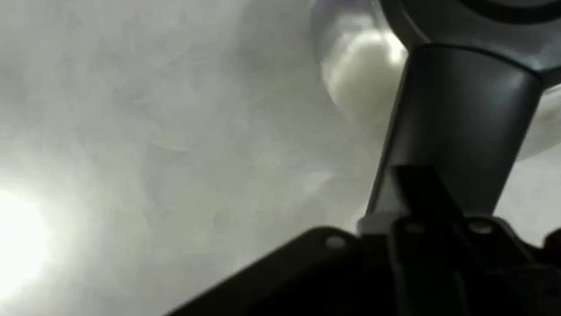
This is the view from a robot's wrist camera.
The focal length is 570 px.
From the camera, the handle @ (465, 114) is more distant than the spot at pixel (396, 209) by 0.023 m.
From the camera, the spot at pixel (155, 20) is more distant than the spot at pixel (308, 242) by 0.299 m.
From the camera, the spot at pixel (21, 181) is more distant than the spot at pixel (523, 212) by 0.063 m.
